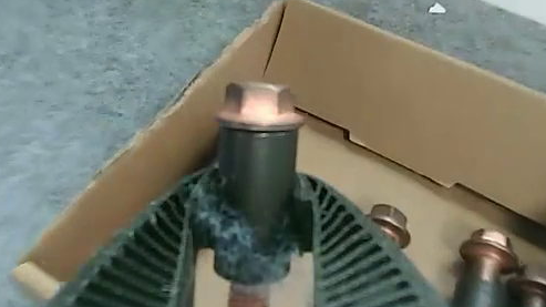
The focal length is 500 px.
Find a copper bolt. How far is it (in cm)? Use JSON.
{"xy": [387, 216], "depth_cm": 18.6}
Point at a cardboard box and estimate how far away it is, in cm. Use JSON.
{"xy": [416, 130], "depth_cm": 21.3}
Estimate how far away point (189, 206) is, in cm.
10.8
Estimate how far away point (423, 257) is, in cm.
19.6
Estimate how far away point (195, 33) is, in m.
0.28
